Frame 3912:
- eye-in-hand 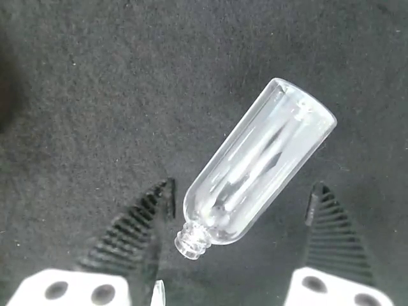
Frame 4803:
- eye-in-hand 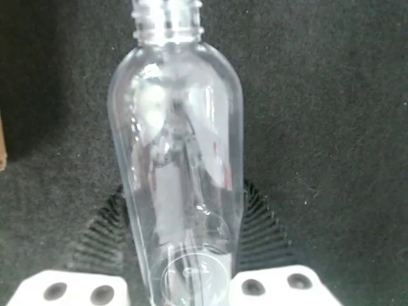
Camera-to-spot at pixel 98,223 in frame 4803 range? around 11.5 cm
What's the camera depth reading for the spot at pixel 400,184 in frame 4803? around 14.1 cm
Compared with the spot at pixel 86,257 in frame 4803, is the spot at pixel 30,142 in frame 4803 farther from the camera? yep
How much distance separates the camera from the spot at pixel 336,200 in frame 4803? around 14.3 cm
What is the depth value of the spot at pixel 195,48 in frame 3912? around 16.8 cm
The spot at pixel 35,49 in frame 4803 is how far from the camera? around 12.6 cm
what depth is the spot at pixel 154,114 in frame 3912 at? around 17.6 cm
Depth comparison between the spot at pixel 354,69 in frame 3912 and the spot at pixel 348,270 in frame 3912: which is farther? the spot at pixel 354,69 in frame 3912
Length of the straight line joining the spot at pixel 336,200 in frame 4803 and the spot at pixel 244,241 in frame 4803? around 6.1 cm
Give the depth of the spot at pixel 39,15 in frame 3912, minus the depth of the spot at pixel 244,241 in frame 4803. 5.6 cm
